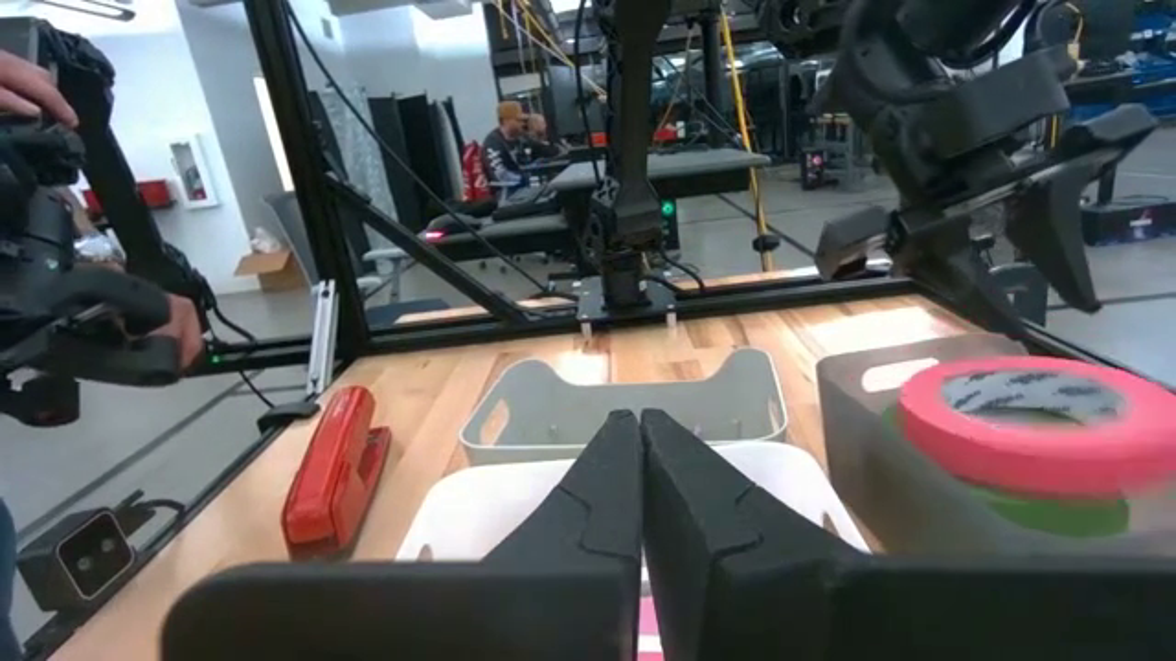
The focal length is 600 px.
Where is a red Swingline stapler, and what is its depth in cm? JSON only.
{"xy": [333, 489], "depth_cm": 40.0}
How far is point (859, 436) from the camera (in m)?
0.380
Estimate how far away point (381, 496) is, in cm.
46.2
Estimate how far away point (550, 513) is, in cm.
6.7
